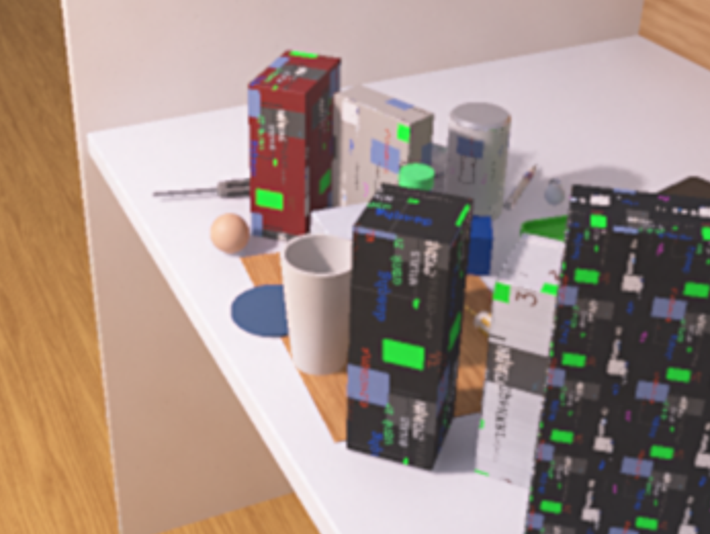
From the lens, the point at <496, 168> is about 119.7 cm away.
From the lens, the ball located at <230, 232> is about 114.1 cm away.
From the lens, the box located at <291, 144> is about 112.4 cm away.
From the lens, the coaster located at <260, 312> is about 107.0 cm away.
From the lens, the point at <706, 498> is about 73.5 cm away.
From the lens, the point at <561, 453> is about 73.9 cm away.
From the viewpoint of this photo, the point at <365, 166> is 112.6 cm away.
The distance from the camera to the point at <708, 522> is 74.5 cm.
